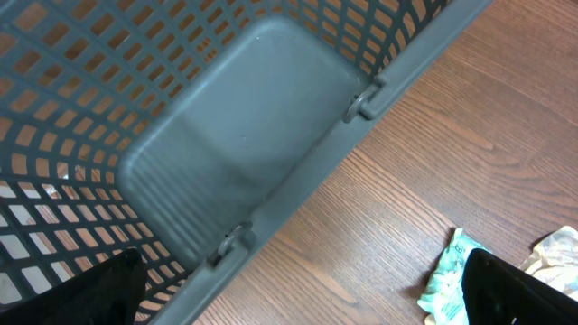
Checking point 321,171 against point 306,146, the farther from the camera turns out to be point 306,146.
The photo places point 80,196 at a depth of 0.349 m.
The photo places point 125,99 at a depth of 0.375 m.
